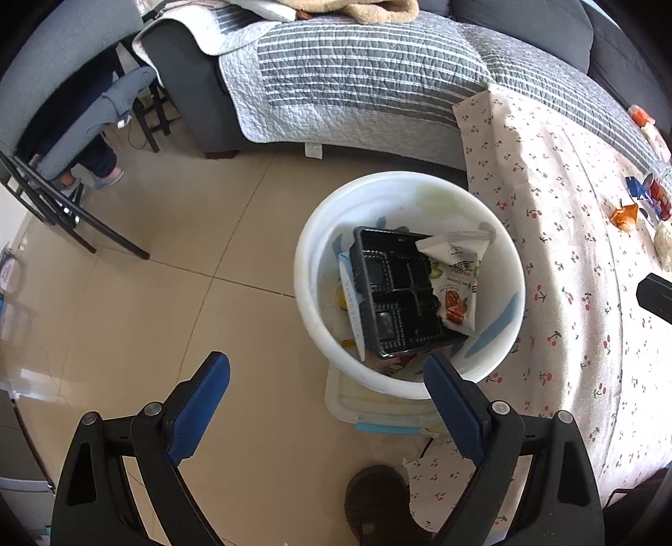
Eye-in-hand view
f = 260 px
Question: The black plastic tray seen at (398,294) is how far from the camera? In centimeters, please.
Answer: 23.5 centimeters from the camera.

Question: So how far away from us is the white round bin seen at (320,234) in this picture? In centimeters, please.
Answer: It's roughly 20.5 centimeters from the lens.

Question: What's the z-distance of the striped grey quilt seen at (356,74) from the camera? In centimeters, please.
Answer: Maybe 36.9 centimeters.

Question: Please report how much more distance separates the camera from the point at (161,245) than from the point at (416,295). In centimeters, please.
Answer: Close to 38.6 centimeters.

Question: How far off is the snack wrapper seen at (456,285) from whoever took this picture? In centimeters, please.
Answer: 23.6 centimeters, roughly.

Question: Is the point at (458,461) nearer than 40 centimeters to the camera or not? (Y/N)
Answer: Y

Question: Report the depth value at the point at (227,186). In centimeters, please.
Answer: Roughly 67.5 centimeters from the viewpoint.

